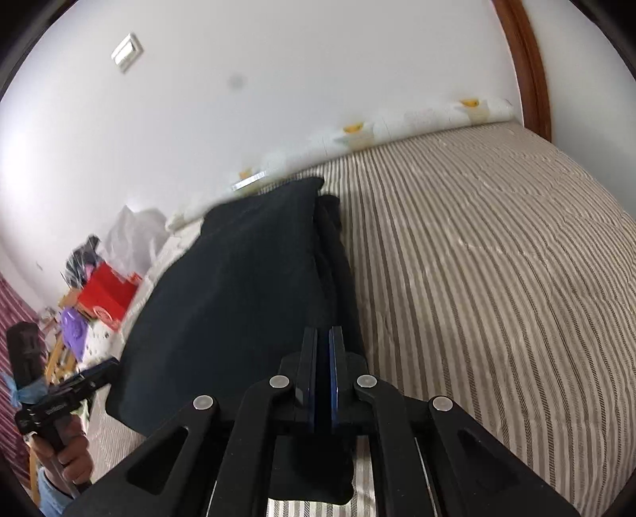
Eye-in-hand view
i need the depth for pixel column 382, row 294
(Unit: meters)
0.18m
How far into the scene is pixel column 459, row 288, counting from the camera (meters)?
0.15m
What distance separates pixel column 403, row 181 from the camera (meters)?
0.28m
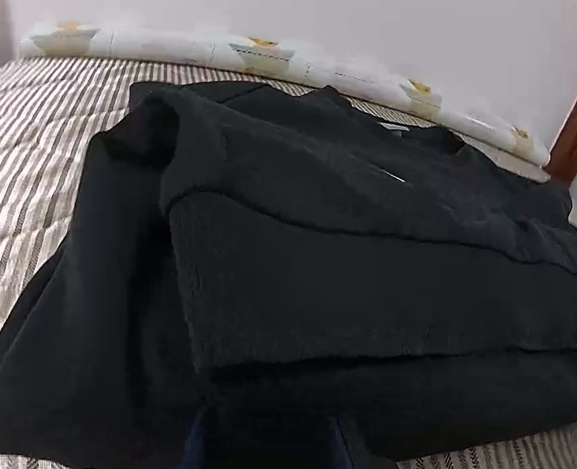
i need the depth for pixel column 83, row 16
(Unit: meters)
0.41m
How far into the scene is pixel column 541, row 36, counting from the camera (meters)?
0.57m
What distance separates pixel column 571, row 381 from the camera (meters)?
0.17m
